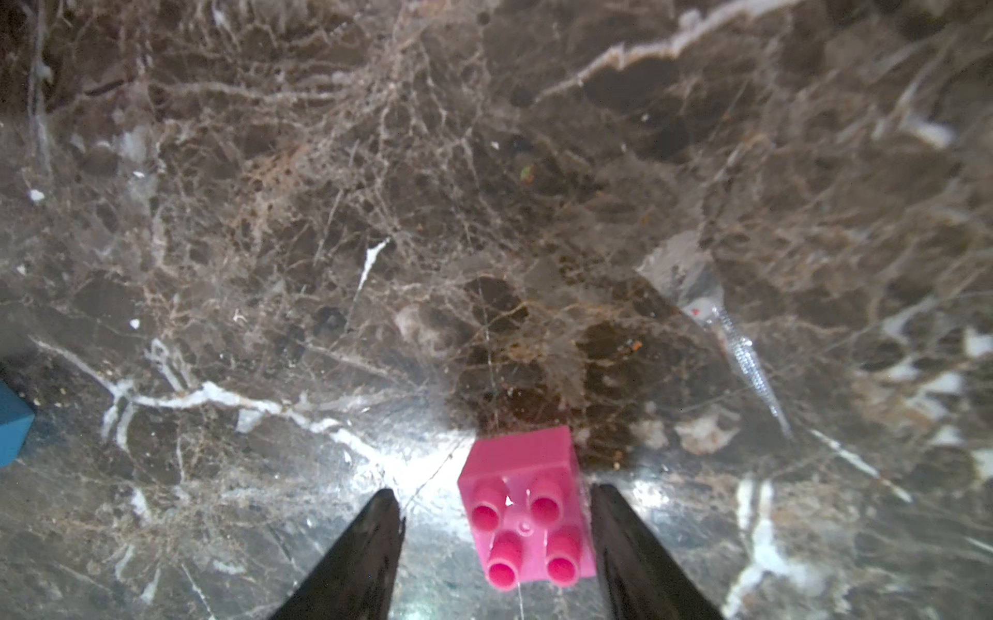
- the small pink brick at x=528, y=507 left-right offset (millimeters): 8 to the right
